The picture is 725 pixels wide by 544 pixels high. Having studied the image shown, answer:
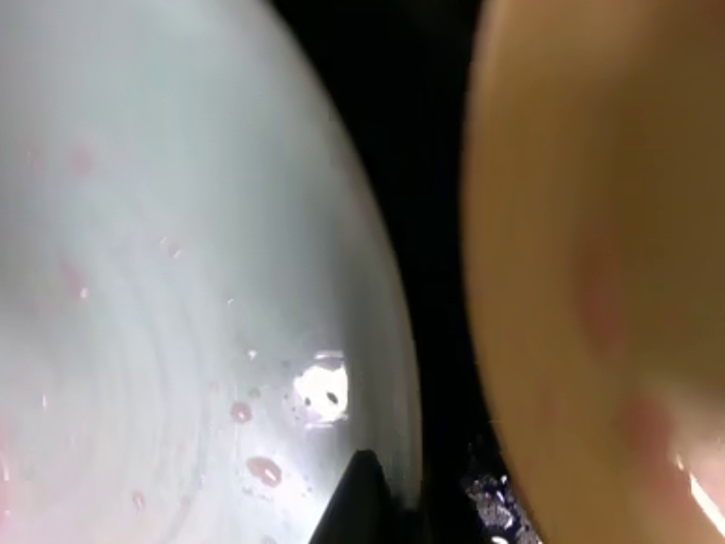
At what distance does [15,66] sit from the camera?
8.7 cm

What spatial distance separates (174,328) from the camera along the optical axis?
9.3cm

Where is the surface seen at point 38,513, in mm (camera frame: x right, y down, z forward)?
(-56, 42, 105)

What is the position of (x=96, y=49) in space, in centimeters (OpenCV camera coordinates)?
(-3.6, -3.0, 8.4)

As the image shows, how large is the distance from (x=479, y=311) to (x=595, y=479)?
0.028 m

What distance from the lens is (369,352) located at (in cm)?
8.4

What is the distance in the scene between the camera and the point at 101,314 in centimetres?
9.7

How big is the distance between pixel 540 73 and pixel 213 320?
5.7 cm

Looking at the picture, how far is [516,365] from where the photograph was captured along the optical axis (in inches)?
3.17

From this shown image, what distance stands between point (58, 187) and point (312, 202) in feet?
0.133

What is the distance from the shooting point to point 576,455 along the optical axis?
81 millimetres

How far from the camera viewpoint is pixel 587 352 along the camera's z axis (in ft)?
0.261

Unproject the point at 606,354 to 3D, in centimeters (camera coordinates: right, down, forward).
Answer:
(3.3, 1.1, 7.9)

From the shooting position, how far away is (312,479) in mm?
92

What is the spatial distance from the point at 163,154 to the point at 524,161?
49mm

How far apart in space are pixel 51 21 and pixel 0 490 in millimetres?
79

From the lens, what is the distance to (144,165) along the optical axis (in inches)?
3.42

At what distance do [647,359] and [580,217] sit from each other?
0.069ft
